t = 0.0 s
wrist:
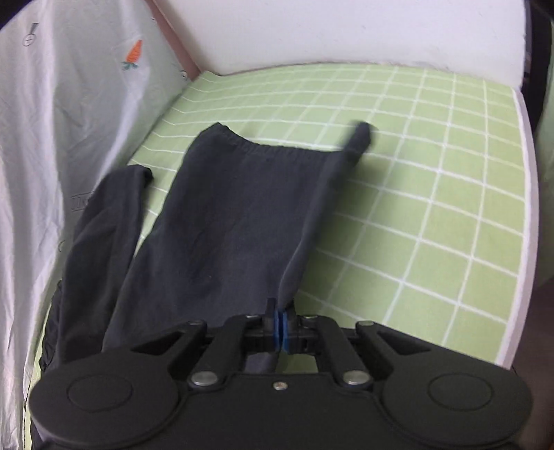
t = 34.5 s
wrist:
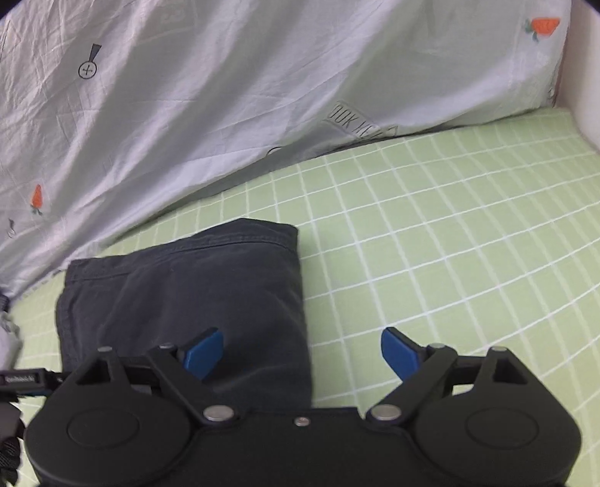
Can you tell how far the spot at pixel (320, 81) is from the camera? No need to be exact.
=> 0.30 metres
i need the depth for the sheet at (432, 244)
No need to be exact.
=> 0.26 metres
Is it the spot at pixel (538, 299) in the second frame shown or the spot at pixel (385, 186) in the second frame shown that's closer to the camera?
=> The spot at pixel (538, 299) in the second frame shown
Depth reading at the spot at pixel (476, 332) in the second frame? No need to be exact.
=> 0.20 metres
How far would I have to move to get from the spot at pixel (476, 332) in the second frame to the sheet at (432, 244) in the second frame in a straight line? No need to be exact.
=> 0.10 metres
